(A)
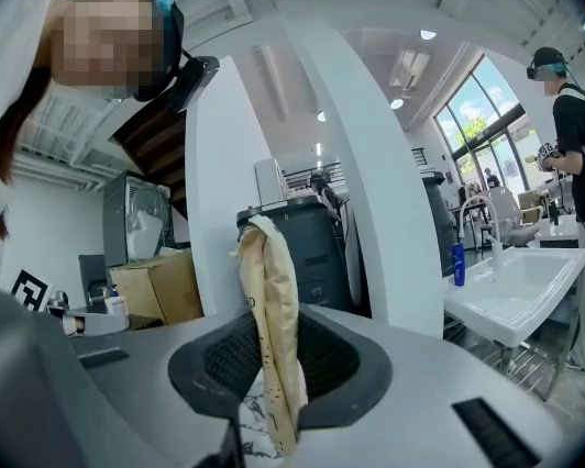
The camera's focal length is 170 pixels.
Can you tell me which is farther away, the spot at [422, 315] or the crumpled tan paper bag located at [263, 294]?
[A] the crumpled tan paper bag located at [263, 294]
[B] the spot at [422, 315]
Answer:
B
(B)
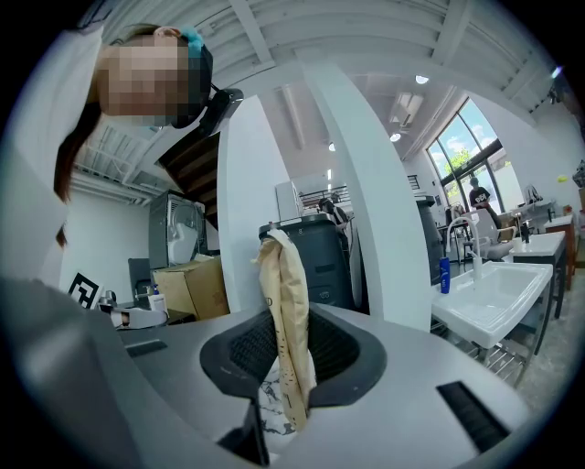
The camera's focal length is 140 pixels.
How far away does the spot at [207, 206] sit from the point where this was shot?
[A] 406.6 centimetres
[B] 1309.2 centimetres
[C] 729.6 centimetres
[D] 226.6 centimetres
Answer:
D
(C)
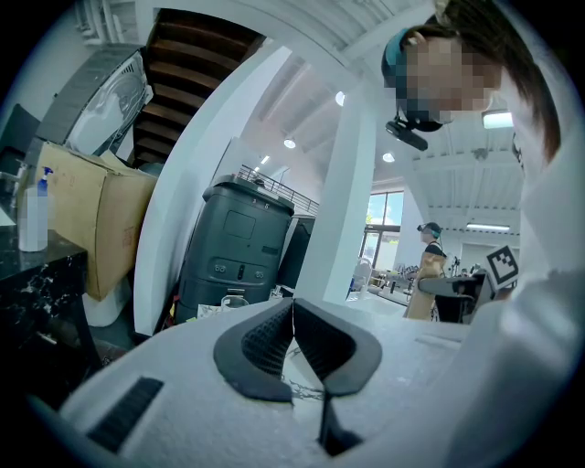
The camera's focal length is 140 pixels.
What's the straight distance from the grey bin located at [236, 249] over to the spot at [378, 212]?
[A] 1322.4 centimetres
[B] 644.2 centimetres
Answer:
B
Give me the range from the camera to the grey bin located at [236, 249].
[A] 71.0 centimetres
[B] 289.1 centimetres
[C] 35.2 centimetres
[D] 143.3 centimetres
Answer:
A
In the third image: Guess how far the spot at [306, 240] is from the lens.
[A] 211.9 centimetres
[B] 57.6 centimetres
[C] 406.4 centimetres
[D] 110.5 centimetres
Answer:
D
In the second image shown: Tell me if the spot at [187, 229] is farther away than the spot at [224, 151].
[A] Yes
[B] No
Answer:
A
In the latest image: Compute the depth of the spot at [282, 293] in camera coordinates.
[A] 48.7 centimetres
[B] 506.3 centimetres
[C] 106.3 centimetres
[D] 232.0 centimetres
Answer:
C
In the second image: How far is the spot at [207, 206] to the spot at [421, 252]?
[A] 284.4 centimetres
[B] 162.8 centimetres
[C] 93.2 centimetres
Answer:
A
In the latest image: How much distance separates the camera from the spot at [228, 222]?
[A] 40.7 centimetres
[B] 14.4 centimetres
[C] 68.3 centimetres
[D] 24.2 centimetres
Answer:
C
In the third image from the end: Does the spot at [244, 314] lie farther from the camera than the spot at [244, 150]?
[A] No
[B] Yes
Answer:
A
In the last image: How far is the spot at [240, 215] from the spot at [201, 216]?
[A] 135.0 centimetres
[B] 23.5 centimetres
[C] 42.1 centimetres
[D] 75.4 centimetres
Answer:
B
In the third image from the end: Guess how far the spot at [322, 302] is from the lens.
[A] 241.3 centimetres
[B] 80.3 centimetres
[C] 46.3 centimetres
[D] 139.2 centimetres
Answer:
B
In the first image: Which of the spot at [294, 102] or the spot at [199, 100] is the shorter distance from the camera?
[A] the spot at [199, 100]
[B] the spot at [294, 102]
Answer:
A
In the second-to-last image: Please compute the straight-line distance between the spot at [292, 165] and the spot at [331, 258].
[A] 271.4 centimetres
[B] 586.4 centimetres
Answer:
B
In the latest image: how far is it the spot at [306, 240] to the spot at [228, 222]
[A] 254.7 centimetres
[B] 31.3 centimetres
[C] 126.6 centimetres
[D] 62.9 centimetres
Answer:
D
